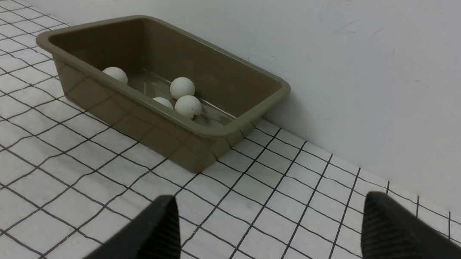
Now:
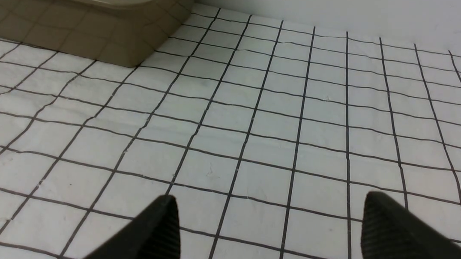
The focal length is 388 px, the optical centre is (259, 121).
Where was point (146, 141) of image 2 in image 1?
[188, 255]
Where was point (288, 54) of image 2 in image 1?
[330, 192]
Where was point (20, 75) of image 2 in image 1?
[104, 158]
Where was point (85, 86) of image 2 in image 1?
[153, 184]
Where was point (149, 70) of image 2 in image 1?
[207, 179]
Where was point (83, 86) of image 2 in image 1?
[151, 183]
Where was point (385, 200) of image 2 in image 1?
on the gripper
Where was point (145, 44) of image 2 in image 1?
[210, 157]
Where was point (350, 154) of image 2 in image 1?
out of view
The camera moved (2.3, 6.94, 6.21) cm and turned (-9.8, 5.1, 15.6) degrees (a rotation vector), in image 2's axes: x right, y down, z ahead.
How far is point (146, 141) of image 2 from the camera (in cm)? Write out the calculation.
Match in image 1: (188, 255)
Lens distortion: small
With the camera's turn undone = (188, 255) rotated by (9.8, -5.1, -15.6) degrees = (185, 204)
Disparity in y = 204 - 141 = 63 px
Pixels from centre = 204 - 121 = 83 px
Depth = (focal length * move down - pixels from centre * move ahead) / disparity = (388 * 6.94 - 83 * 6.21) / 63 = (2692.72 - 515.43) / 63 = 2177.29 / 63 = 34.6 cm
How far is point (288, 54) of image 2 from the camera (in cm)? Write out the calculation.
Match in image 1: (330, 192)
Lens distortion: small
With the camera's turn undone = (330, 192) rotated by (9.8, -5.1, -15.6) degrees = (302, 109)
Disparity in y = 109 - 54 = 55 px
Pixels from centre = 109 - 121 = -12 px
Depth = (focal length * move down - pixels from centre * move ahead) / disparity = (388 * 6.94 - (-12) * 6.21) / 55 = (2692.72 - (-74.52)) / 55 = 2767.24 / 55 = 50.3 cm
